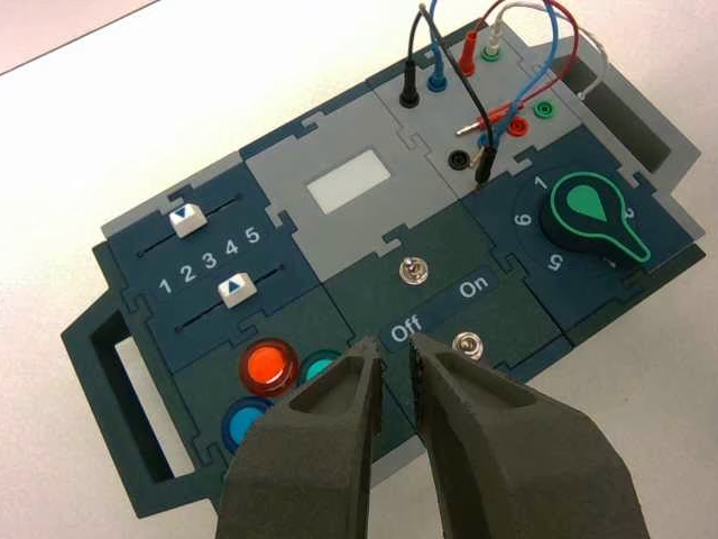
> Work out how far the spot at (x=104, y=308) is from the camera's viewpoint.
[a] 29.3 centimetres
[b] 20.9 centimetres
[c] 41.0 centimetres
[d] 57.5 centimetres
[a] 29.3 centimetres
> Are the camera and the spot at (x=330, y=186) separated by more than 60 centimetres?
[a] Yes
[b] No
[b] No
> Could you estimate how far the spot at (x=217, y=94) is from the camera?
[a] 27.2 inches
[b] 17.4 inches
[b] 17.4 inches
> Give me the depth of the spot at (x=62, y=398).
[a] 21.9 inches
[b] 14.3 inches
[b] 14.3 inches
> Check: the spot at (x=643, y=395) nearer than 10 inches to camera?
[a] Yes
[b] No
[b] No
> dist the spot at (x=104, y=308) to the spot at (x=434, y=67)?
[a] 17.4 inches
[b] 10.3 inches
[b] 10.3 inches
